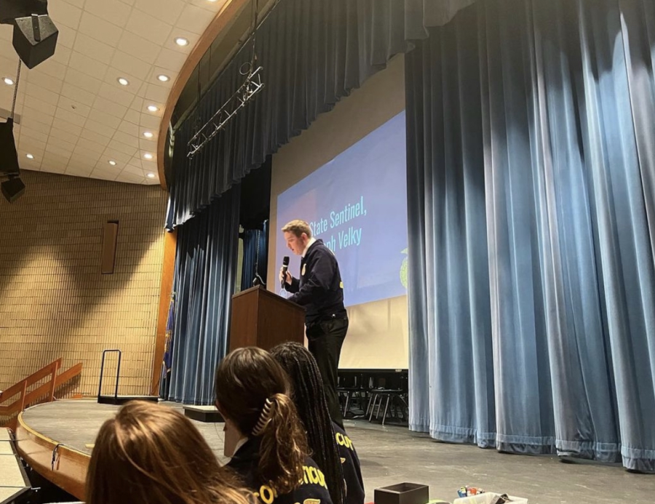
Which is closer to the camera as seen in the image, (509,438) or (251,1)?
(509,438)

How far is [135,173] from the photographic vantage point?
9289 mm

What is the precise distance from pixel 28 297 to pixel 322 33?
753 cm

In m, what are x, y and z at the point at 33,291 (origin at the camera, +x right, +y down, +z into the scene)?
(-5.23, 0.70, 9.59)

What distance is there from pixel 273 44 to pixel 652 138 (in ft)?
13.6

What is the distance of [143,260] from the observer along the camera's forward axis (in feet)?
31.5

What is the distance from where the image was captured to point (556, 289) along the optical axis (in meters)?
2.97

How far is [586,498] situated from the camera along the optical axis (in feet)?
6.13

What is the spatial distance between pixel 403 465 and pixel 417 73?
3.31 metres

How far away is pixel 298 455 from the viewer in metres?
0.97

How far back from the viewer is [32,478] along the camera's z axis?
10.2 ft

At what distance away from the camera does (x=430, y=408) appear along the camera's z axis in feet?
12.7

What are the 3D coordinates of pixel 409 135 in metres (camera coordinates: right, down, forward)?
(0.69, -0.99, 4.57)

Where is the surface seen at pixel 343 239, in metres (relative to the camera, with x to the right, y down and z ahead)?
(0.16, -0.13, 5.48)

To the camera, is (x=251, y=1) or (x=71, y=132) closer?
(x=251, y=1)

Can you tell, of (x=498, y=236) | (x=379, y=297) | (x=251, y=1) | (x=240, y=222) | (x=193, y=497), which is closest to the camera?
(x=193, y=497)

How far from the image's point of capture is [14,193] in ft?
21.7

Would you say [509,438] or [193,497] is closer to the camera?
[193,497]

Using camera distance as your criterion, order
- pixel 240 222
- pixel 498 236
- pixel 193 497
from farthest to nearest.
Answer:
pixel 240 222 → pixel 498 236 → pixel 193 497

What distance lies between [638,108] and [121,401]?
6283 mm

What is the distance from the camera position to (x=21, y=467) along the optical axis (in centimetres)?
288

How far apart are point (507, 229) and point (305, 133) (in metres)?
3.95

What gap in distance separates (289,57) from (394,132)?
4.52 ft
